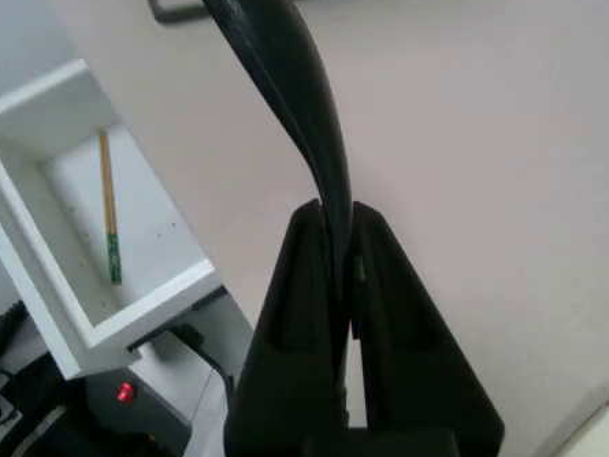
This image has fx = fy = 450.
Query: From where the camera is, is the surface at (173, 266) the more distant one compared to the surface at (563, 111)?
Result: Yes.
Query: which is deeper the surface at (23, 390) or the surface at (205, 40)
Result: The surface at (23, 390) is further away.
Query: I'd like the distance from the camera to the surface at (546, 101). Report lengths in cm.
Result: Roughly 27.3 cm from the viewpoint.
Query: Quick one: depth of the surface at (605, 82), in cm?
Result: It's 28.1 cm away.
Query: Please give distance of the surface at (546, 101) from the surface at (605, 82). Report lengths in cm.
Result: Approximately 4.5 cm.
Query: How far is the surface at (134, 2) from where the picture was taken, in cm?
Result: It's 26.8 cm away.
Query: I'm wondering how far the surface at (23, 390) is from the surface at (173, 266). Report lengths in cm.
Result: Close to 39.0 cm.
